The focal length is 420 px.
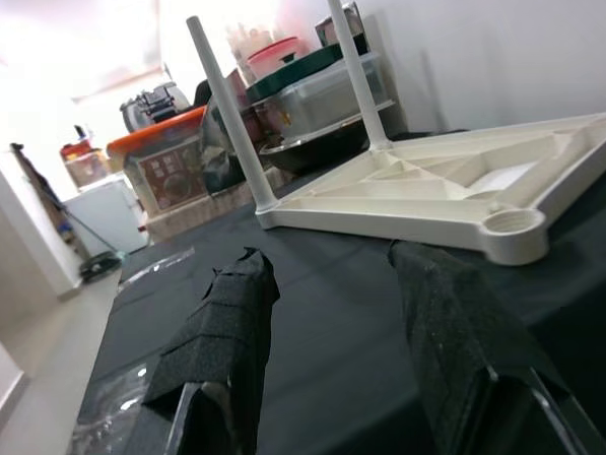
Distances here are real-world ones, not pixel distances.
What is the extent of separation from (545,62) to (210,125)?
3.078ft

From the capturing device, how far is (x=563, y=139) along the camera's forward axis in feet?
1.806

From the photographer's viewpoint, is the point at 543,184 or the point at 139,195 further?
the point at 139,195

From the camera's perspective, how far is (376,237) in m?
0.549

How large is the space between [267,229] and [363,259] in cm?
29.9

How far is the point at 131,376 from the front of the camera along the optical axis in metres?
0.434

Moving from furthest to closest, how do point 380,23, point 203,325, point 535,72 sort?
point 380,23, point 535,72, point 203,325

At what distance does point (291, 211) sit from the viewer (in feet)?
2.284

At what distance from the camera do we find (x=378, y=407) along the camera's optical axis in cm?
27.5

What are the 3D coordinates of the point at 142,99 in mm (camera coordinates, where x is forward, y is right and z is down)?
(1345, -528, -423)

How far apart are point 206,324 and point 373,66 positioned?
108.0cm

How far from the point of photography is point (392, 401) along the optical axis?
27.6 cm

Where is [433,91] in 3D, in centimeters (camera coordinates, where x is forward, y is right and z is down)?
(94.6, 30.2, -31.4)

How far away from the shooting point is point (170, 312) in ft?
1.855

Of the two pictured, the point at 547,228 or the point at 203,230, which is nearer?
the point at 547,228

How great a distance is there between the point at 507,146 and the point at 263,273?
2.013 feet

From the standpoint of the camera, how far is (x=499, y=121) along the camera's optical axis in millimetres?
812

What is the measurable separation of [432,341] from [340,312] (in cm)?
33.6

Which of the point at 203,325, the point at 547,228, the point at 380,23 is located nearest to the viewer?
the point at 203,325

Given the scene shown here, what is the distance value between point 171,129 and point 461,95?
0.847 metres

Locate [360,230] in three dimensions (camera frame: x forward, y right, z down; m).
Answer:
(0.565, 0.079, 0.003)

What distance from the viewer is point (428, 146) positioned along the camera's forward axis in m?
0.768

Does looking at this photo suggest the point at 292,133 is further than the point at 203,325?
Yes
